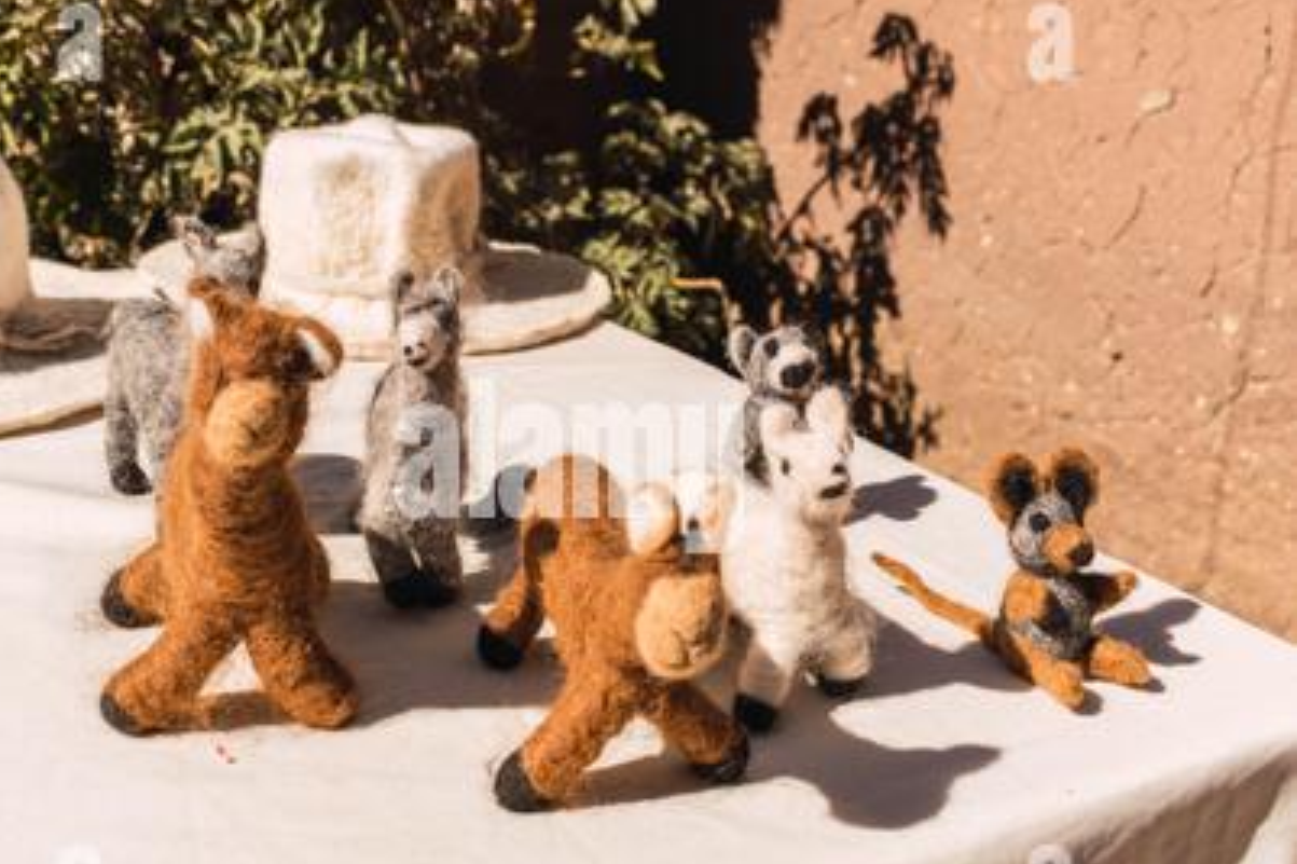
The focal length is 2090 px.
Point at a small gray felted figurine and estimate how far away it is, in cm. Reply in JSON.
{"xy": [418, 448], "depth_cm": 109.2}
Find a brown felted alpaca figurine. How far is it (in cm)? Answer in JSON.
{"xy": [234, 532], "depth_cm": 96.2}
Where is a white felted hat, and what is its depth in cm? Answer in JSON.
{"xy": [392, 231], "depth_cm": 145.1}
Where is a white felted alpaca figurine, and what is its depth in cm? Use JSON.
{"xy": [797, 564], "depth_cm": 100.5}
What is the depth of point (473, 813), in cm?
96.5
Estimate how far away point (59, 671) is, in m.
1.05
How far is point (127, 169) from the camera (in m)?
1.80
